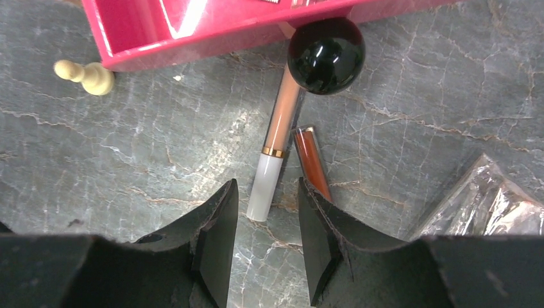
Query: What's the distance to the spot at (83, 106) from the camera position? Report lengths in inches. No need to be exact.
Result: Roughly 7 in.
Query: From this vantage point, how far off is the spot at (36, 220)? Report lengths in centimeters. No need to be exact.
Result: About 20 cm.
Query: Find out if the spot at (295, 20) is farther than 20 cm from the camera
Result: No.
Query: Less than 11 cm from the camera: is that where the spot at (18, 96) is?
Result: No.
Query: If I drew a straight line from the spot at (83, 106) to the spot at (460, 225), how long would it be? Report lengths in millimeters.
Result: Close to 247 mm.
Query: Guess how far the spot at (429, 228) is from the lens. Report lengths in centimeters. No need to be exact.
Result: Close to 16 cm.
